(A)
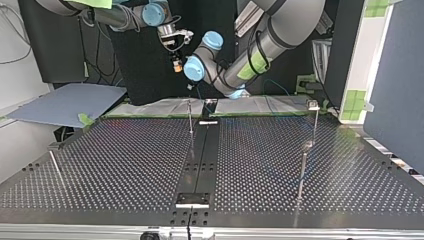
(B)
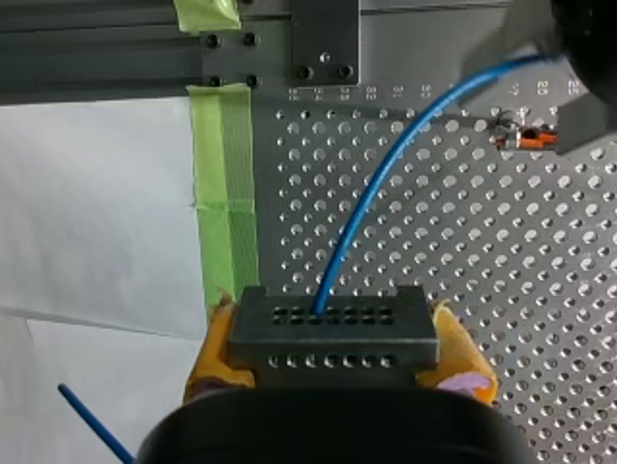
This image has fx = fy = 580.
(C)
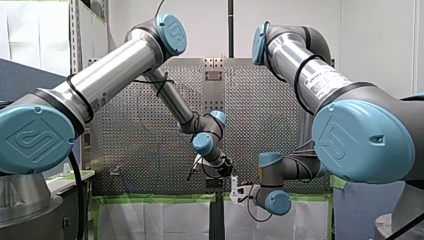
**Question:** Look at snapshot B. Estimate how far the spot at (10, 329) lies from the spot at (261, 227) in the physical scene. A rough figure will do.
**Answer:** 28 centimeters

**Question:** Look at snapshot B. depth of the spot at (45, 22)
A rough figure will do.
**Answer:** 49 centimeters

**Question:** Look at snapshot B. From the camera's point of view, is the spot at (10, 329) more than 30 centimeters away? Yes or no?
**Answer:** yes

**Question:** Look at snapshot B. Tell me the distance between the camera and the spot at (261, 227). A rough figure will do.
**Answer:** 48 centimeters

